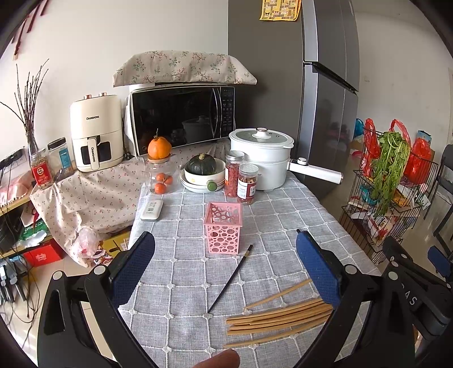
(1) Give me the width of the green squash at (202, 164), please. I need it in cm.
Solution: 7.5 centimeters
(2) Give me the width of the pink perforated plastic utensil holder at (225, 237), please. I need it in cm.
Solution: 7.0 centimeters
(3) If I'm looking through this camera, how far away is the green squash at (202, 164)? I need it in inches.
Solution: Around 23.2 inches.
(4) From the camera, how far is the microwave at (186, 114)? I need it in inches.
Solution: Roughly 25.3 inches.
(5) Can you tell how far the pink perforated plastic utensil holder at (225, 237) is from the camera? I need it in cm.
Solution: About 35.5 centimeters.
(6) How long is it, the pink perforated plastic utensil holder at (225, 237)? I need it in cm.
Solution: Around 11.9 centimeters long.
